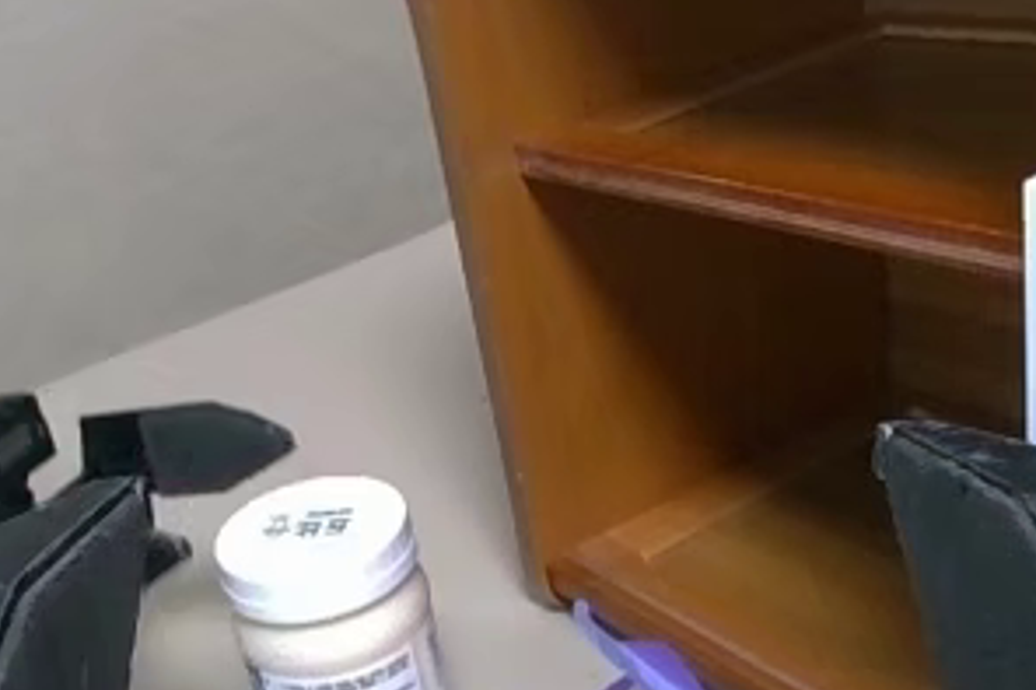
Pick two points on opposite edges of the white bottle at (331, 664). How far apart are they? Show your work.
True size ≈ 5.3 cm
Endpoints: (256, 684), (432, 638)
Size in pixels = √((432 − 256)² + (684 − 638)²) = 182 px
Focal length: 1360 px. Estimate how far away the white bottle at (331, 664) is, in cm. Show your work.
Depth = focal length × true size ÷ size in pixels = 1360 × 5.3 ÷ 182 = 39.6 cm
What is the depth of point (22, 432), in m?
0.402
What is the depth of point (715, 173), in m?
0.362
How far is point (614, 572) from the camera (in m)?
0.469
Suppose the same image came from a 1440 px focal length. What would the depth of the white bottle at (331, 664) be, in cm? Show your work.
Depth = focal length × true size ÷ size in pixels = 1440 × 5.3 ÷ 182 = 41.9 cm
